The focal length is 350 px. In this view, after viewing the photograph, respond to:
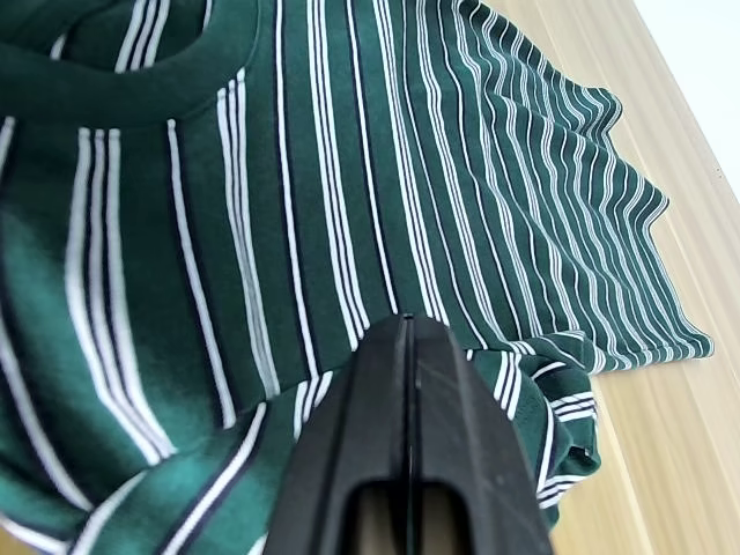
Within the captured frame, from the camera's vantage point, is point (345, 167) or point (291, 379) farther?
point (345, 167)

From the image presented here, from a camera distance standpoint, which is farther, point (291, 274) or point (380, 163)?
point (380, 163)

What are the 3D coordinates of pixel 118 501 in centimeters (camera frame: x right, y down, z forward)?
(-5.7, 4.5, 7.6)

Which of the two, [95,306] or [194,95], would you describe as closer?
[95,306]

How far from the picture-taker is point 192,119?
4.68 inches

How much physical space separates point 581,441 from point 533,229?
141 mm

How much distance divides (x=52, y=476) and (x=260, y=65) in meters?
0.152

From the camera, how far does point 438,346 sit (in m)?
0.074

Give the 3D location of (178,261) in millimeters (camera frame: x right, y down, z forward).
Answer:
(-58, -10, 102)

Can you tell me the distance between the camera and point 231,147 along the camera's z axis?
0.127 metres

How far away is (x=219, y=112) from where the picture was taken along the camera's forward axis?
0.414ft

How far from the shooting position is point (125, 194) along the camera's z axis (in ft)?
0.321

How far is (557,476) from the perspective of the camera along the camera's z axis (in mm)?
146

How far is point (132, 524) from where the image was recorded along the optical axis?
75 mm

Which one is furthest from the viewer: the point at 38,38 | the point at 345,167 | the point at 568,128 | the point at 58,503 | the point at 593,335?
the point at 568,128

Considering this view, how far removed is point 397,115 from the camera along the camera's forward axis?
0.194 m

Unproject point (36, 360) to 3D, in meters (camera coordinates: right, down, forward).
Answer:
(-0.072, 0.013, 0.073)

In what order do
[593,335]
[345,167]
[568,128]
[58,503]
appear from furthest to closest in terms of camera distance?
[568,128] → [593,335] → [345,167] → [58,503]

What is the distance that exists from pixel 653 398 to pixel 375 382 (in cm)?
26.2

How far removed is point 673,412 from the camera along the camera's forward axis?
0.248m

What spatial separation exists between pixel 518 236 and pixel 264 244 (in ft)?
0.541

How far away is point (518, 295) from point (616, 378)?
0.304 feet

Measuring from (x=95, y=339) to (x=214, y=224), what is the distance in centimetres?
4.8
